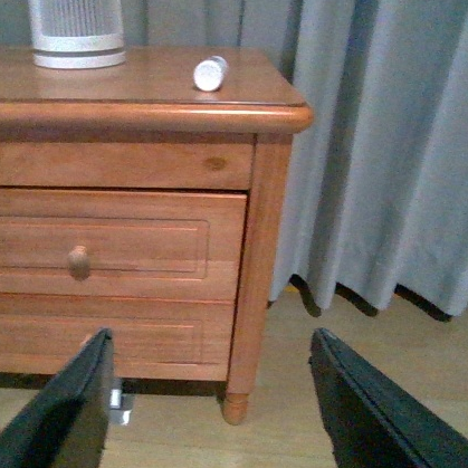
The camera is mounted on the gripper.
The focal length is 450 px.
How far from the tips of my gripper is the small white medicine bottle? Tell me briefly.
Looks like 408 mm.
